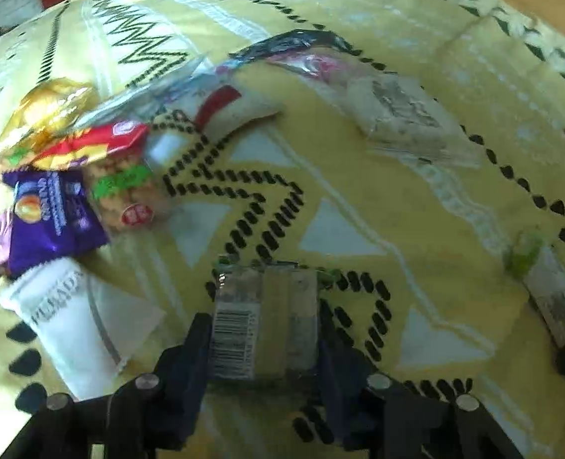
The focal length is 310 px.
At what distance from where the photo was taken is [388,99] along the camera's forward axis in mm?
190

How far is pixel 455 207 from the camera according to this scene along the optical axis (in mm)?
160

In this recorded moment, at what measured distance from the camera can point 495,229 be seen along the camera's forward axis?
153mm

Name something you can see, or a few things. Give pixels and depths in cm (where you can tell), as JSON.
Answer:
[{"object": "peanut packet", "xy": [123, 188], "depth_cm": 14.4}, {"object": "gold wrapper", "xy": [48, 103], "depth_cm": 13.8}, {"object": "yellow patterned bedspread", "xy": [436, 212], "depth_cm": 15.6}, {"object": "clear biscuit bag", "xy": [402, 114]}, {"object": "white sachet", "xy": [73, 312], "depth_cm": 9.9}, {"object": "wafer packet", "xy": [556, 293]}]

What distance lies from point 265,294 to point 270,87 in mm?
179

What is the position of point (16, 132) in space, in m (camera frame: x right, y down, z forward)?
(-0.162, -0.065, 0.128)

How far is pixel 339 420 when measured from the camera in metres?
0.065

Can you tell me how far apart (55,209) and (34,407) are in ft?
0.314

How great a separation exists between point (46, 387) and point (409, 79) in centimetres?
30.5

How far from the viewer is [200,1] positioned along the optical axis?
39.9 centimetres

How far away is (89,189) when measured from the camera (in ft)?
0.467

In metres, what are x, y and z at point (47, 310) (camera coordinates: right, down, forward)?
(-0.098, 0.033, 0.097)

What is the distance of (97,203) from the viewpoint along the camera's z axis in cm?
13.8

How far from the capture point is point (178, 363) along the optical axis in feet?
0.260

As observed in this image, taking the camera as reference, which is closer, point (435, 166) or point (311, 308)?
point (311, 308)

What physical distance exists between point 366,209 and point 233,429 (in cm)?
12.0

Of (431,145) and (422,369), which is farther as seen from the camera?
(431,145)

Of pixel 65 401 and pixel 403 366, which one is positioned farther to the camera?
pixel 403 366
